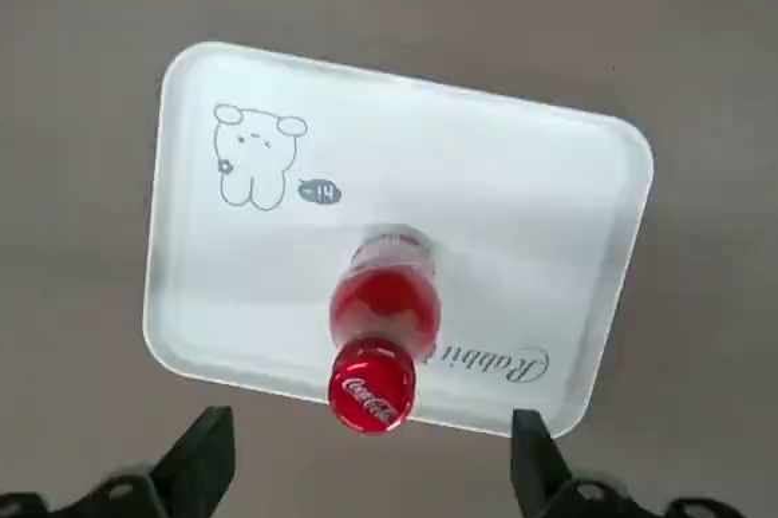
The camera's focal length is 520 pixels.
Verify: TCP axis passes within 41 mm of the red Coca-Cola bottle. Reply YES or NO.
YES
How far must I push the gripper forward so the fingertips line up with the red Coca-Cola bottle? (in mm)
~58 mm
